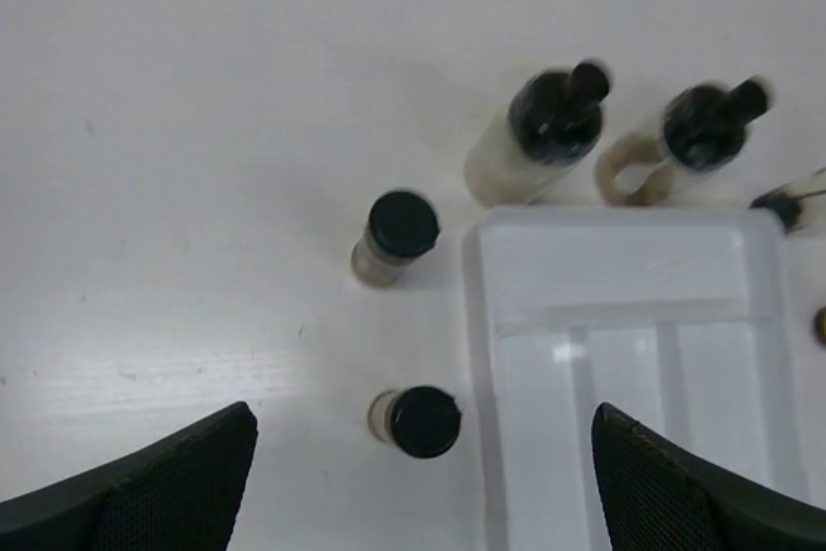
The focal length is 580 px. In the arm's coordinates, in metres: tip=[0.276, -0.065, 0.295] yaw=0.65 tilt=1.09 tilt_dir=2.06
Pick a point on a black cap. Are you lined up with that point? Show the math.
Black cap: pixel (424, 412)
Going straight down, the gripper lands at: (321, 436)
Error right in the image ≈ 0.045 m
Error up in the image ≈ 0.012 m
Image right, in the arm's axes = (cos(yaw), sin(yaw)) = (cos(0.65), sin(0.65)) = (0.796, 0.605)
Image up, in the arm's axes = (-sin(yaw), cos(yaw)) = (-0.605, 0.796)
Move = error right × image right + error up × image up = 0.045 × (0.796, 0.605) + 0.012 × (-0.605, 0.796) = (0.029, 0.037) m
Goal = tip + move = (0.276, -0.065) + (0.029, 0.037) = (0.305, -0.028) m
Distance to move = √(0.029² + 0.037²) = 0.047 m
Lined up (within 0.02 m)? 0.047 ≥ 0.02, so no
